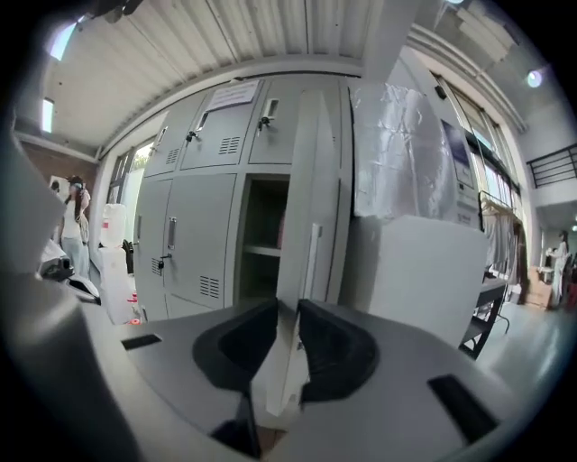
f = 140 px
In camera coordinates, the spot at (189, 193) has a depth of 38.3 cm.
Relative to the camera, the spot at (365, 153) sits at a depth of 32.8 cm.
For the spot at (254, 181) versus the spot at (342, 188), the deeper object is the spot at (254, 181).
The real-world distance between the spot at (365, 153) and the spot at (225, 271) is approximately 51.9 cm.
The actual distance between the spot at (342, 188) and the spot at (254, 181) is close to 24.9 cm.
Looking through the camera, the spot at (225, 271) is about 35.5 cm away.
